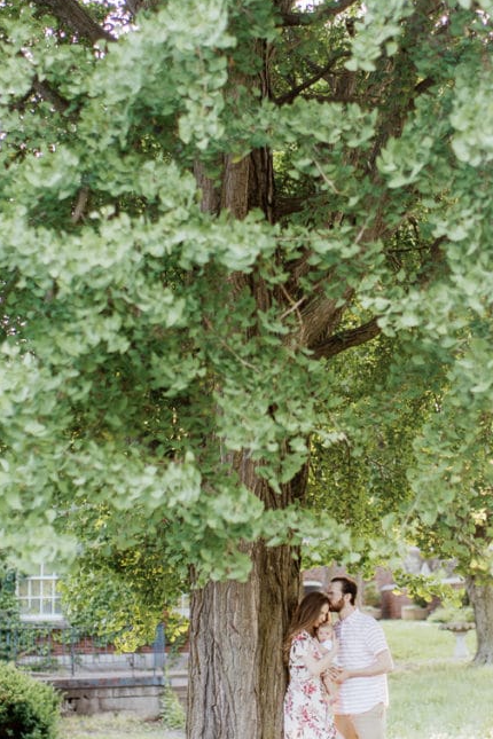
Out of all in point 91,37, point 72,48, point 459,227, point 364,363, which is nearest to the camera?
point 459,227

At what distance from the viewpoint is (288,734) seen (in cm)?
827

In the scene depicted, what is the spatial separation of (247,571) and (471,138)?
2.33 m

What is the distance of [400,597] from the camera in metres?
32.2

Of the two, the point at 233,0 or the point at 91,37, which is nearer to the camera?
the point at 233,0

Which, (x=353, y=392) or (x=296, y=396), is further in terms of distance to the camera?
(x=353, y=392)

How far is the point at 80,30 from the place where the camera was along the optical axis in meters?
7.66

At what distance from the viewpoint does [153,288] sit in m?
5.24

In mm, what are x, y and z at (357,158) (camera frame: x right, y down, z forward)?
(658, -1255, 6737)

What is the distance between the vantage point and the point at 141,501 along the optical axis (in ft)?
17.0

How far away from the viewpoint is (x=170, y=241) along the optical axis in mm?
5116

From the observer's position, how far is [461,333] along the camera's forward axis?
5.84 metres

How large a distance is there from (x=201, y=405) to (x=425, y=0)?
8.47ft

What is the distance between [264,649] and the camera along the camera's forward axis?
8241 mm

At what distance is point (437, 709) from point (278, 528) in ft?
38.5

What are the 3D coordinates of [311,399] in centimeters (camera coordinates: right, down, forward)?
(34, 16, 602)

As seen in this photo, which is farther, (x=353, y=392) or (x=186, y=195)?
(x=353, y=392)

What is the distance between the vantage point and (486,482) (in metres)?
6.79

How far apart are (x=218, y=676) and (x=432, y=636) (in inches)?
768

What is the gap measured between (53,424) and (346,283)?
2237 mm

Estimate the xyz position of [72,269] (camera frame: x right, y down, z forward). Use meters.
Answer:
(-0.75, -0.43, 4.99)

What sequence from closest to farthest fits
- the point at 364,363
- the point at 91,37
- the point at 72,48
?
the point at 72,48, the point at 91,37, the point at 364,363

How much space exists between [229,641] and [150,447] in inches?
86.7
